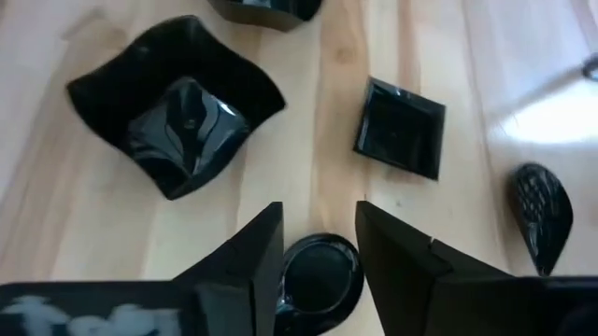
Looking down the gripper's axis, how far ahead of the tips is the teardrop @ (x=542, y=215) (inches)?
3.6 in
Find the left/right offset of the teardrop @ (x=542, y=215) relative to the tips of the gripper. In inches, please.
right by 6.4 in
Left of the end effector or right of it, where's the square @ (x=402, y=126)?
right
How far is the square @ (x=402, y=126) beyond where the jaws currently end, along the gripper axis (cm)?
11.4 cm
